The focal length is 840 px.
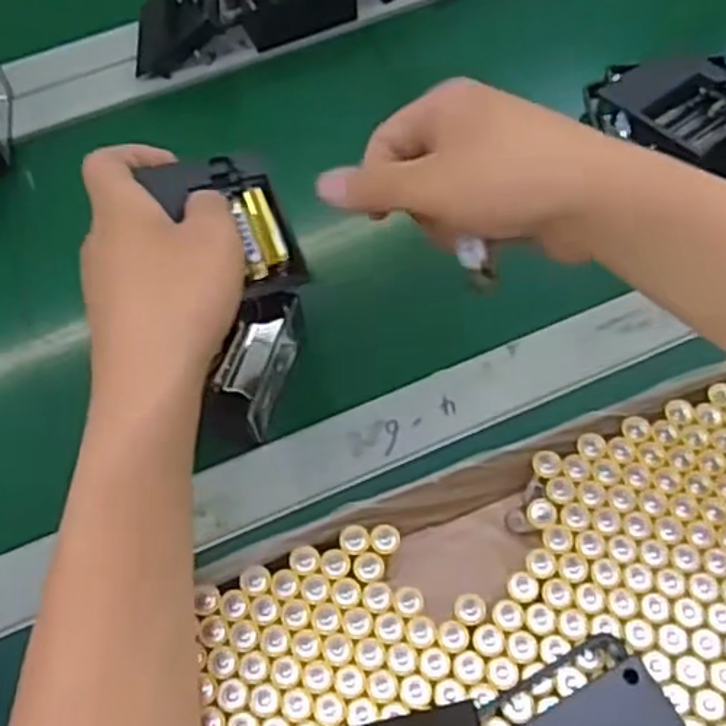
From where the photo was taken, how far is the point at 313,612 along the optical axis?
1.255ft

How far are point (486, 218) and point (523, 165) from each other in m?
0.03

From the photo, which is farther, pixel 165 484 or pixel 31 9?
pixel 31 9

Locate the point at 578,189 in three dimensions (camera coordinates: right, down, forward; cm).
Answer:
(8.4, -6.8, 32.6)

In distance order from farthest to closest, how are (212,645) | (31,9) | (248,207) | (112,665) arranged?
(31,9) → (248,207) → (212,645) → (112,665)

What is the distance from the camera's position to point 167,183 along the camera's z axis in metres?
0.42

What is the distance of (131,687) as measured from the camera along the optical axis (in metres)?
0.32

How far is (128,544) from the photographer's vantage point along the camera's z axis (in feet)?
1.07

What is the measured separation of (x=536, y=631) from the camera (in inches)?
14.73

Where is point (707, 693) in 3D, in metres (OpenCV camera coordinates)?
(0.143, 0.137, 0.360)

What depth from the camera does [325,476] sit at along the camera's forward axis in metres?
0.47

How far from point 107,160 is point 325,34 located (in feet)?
1.00

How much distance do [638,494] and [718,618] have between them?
61 millimetres

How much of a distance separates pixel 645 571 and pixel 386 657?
0.12 meters

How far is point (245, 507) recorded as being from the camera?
464 mm

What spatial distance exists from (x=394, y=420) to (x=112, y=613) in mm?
206

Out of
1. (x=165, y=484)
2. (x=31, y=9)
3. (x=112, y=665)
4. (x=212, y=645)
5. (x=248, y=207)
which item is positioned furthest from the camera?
(x=31, y=9)

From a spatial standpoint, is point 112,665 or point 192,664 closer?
point 112,665

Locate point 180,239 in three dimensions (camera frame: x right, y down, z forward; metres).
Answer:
(-0.083, -0.056, 0.379)

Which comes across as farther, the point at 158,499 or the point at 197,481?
the point at 197,481

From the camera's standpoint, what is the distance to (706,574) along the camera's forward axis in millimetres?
382

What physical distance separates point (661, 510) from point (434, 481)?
10.6cm

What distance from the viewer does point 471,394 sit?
0.48 meters
